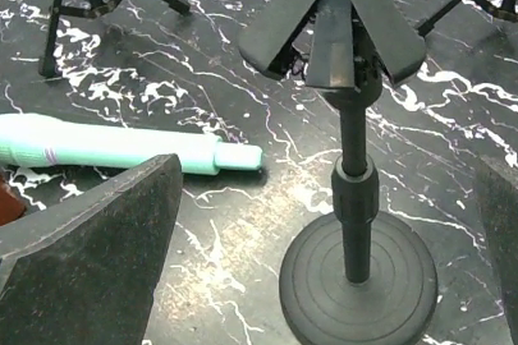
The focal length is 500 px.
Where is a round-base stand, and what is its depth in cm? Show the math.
Pixel: (363, 326)
Endpoints: (281, 293), (437, 289)
Size in the image = √((437 − 281)² + (293 − 289)²) = 156 px
True size ≈ 10.6 cm
Distance from the camera = focal length × true size / size in the image = 500 × 10.6 / 156 = 34.0 cm
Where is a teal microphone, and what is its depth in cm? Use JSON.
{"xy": [28, 141], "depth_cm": 40.2}
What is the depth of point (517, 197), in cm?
11.8
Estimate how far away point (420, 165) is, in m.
0.41
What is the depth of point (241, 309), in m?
0.34
